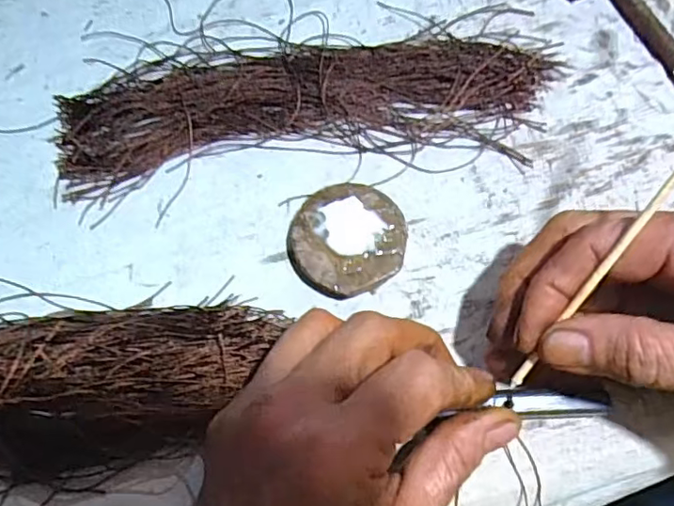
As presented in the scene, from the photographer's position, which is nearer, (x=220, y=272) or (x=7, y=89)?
(x=220, y=272)

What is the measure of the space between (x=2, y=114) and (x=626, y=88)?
0.998 ft

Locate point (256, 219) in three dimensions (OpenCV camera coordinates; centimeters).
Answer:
(-3.6, -1.5, 26.0)

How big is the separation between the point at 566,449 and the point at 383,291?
0.092 meters

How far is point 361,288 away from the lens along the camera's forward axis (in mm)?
236

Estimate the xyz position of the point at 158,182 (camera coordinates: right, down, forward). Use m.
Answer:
(-0.083, -0.032, 0.269)

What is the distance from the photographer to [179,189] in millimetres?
268

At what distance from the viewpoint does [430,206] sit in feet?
0.848

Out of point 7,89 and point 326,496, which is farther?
point 7,89

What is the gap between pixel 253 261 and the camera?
251mm

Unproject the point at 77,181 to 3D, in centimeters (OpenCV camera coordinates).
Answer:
(-12.1, -3.3, 27.1)

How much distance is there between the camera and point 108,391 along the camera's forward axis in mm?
226

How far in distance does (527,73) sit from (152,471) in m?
0.237

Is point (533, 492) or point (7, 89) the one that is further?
point (7, 89)

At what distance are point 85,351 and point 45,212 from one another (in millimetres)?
74

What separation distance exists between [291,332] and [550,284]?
9.0cm

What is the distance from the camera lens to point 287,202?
0.263 meters

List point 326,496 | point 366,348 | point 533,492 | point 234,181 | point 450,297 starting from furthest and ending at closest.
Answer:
point 234,181
point 450,297
point 533,492
point 366,348
point 326,496

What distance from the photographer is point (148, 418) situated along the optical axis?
223mm

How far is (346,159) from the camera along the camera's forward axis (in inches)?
10.59

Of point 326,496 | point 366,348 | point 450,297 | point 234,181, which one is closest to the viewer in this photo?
point 326,496

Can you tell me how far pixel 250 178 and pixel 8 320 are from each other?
0.391ft

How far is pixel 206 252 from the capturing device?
0.254 meters
